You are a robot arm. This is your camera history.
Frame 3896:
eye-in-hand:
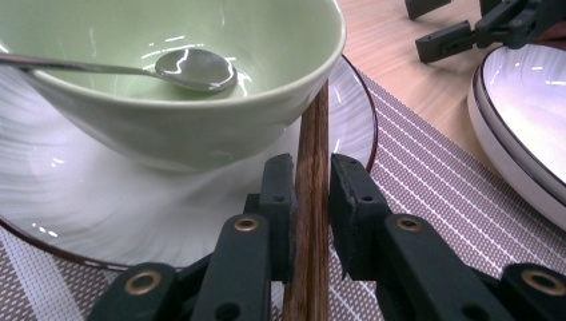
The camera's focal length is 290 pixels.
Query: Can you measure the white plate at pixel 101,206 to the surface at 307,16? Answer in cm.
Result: 12.7 centimetres
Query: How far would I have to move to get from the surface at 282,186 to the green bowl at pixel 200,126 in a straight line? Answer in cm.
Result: 2.9 centimetres
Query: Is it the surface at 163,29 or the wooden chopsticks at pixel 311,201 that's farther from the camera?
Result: the surface at 163,29
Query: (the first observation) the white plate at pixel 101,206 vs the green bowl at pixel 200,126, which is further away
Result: the white plate
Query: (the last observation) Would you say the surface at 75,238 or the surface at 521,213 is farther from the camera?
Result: the surface at 521,213
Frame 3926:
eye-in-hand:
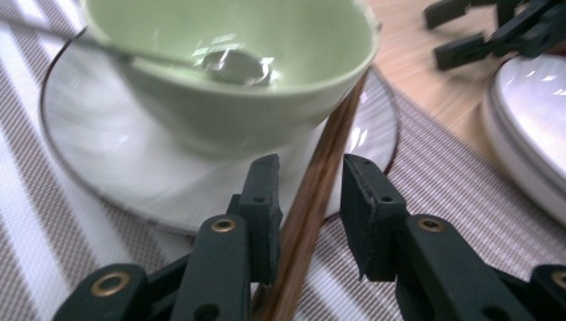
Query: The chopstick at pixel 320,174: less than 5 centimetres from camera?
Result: no
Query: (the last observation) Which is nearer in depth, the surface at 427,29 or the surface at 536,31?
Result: the surface at 536,31
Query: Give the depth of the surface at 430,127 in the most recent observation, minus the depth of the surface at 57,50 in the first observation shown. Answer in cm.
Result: 10.8 centimetres
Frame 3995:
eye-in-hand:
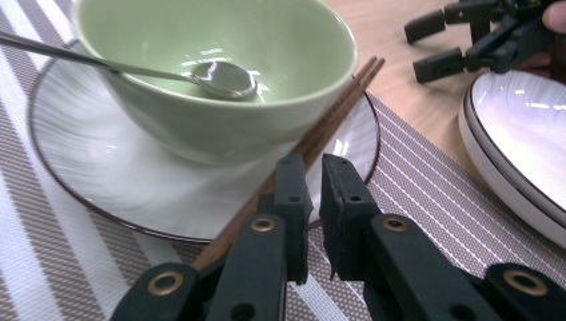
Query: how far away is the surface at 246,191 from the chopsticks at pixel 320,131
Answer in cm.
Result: 5.2 centimetres
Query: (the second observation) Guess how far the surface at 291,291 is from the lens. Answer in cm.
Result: 8.1 centimetres
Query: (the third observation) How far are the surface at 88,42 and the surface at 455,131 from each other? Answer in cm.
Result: 26.2 centimetres
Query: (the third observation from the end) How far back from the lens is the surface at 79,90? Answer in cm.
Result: 7.2 centimetres
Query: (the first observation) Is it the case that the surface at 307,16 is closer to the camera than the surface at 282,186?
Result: no
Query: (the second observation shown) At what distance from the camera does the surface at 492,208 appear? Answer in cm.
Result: 18.2 centimetres
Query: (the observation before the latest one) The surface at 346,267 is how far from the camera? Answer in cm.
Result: 14.2 centimetres
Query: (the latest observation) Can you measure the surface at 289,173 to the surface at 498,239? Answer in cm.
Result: 17.0 centimetres
